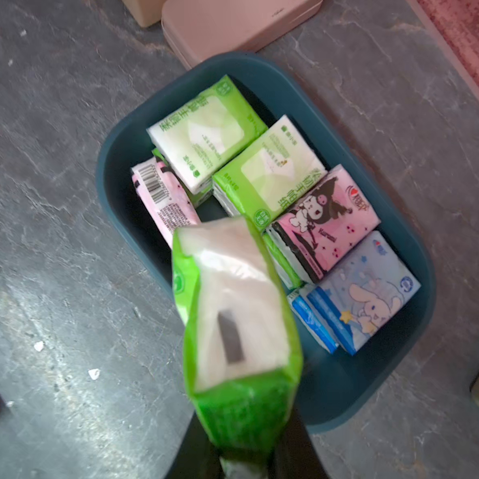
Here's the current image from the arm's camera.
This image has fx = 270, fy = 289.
For the barcoded pink packet at (158, 186) versus the green packet at (242, 342) in the camera frame, the vertical direction is up.
The side of the image the dark teal storage box at (342, 379) must move toward to reach the green packet at (242, 342) is the left.
In this picture, the barcoded pink packet at (158, 186) is positioned, with respect to the pink cartoon-print packet at (328, 220), to the left.
Pushing the pink cartoon-print packet at (328, 220) to the green packet at (242, 342) moves it, in depth from the camera, closer
Pushing the barcoded pink packet at (158, 186) to the green packet at (242, 342) moves it, in depth from the camera, closer
